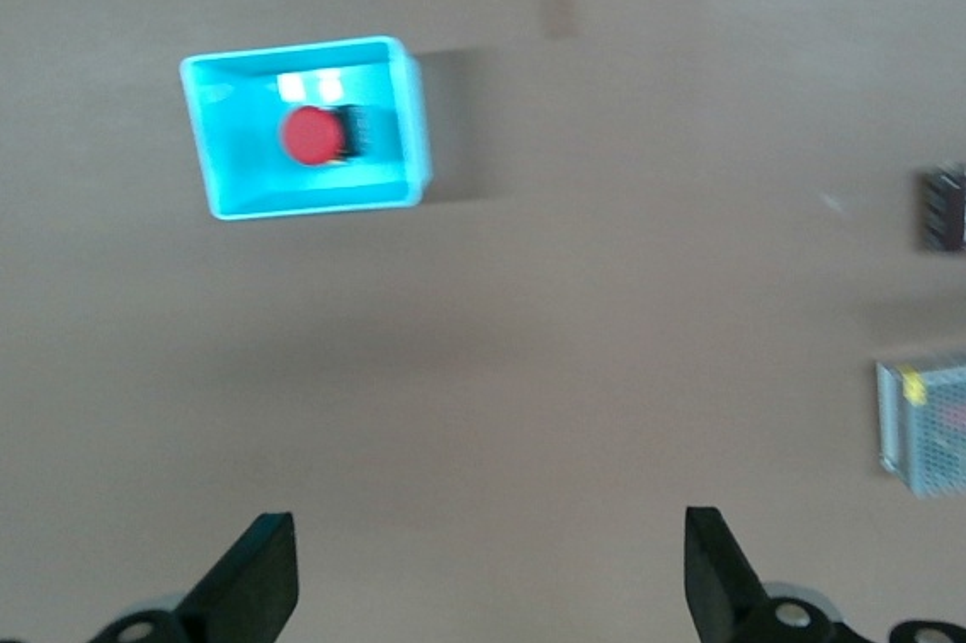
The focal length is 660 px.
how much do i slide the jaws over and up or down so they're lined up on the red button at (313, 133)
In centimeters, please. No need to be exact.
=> left: 13; up: 13
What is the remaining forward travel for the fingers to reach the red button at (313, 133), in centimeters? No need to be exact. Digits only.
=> 28
